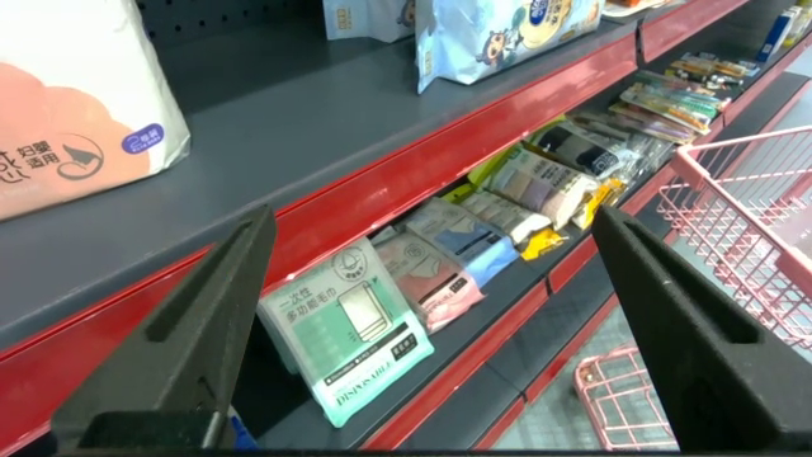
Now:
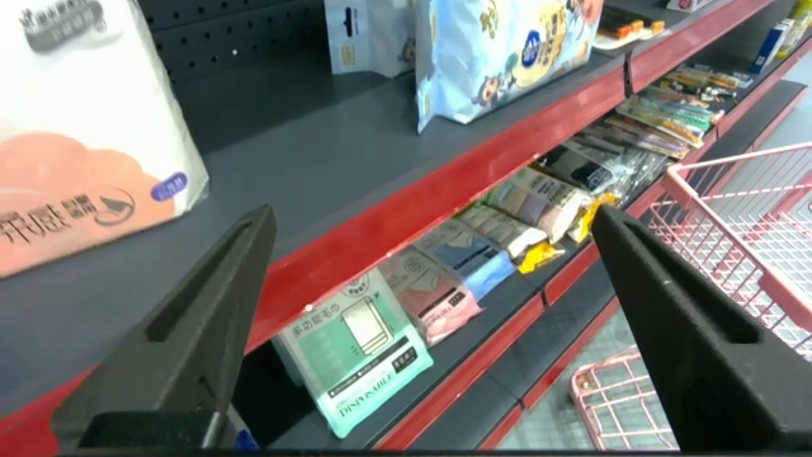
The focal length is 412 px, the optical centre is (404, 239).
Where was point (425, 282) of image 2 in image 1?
[426, 268]
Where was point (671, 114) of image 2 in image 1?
[677, 102]
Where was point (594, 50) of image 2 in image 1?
[604, 17]
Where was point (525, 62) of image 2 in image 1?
[533, 19]
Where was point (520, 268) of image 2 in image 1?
[524, 255]
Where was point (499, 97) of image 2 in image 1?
[505, 56]
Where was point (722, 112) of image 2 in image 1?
[729, 99]
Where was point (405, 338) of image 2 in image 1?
[404, 324]
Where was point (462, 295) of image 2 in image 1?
[464, 281]
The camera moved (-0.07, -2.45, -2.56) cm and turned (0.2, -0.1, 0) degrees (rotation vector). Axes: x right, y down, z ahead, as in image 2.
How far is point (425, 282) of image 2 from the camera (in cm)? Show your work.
Match in image 1: (426, 268)
Lens distortion: small
Corrected for the turn = (426, 268) rotated by (-0.2, 0.1, 0) degrees = (427, 269)
Shift in y = 269 - 282 = -13 px
Pixels from centre = 269 - 239 = 30 px
Depth = (focal length · move down - pixels from centre · move ahead) / shift = (412 · (-2.45) - 30 · (-2.56)) / (-13) = (-1009.4 - (-76.8)) / (-13) = -932.6 / (-13) = 71.7 cm
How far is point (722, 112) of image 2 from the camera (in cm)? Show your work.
Match in image 1: (729, 99)
Lens distortion: small
Corrected for the turn = (729, 99) rotated by (-0.2, 0.1, 0) degrees = (730, 100)
Shift in y = 100 - 112 = -12 px
Pixels from centre = 100 - 239 = -139 px
Depth = (focal length · move down - pixels from centre · move ahead) / shift = (412 · (-2.45) - (-139) · (-2.56)) / (-12) = (-1009.4 - 355.84) / (-12) = -1365.24 / (-12) = 113.8 cm
